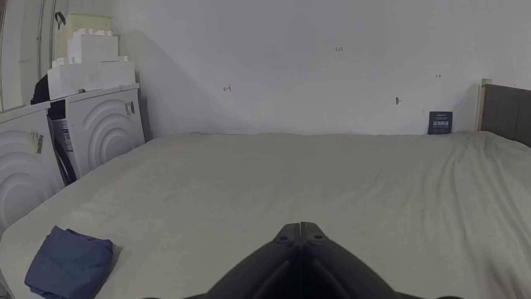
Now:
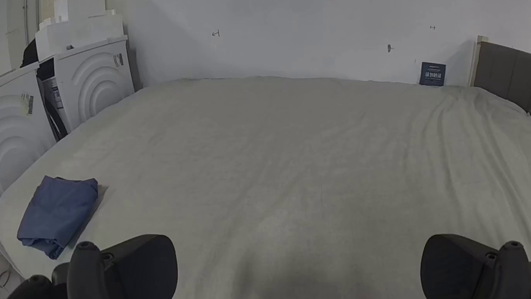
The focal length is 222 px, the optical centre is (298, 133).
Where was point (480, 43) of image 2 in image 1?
[485, 86]
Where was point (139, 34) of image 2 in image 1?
[151, 84]
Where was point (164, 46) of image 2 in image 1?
[175, 97]
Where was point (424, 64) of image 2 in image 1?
[432, 114]
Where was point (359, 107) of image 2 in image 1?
[373, 167]
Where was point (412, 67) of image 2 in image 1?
[420, 117]
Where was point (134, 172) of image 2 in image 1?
[149, 234]
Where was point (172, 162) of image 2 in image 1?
[189, 227]
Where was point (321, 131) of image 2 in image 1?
[338, 196]
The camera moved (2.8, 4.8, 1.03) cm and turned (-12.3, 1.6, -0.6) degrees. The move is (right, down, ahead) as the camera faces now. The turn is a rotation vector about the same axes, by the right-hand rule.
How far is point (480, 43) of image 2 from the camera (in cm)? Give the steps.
In image 1: (485, 86)
Lens distortion: too large to triangulate
Estimated depth ≈ 96.5 cm
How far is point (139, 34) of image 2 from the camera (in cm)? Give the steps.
In image 1: (151, 84)
Lens distortion: too large to triangulate
Estimated depth ≈ 112.8 cm
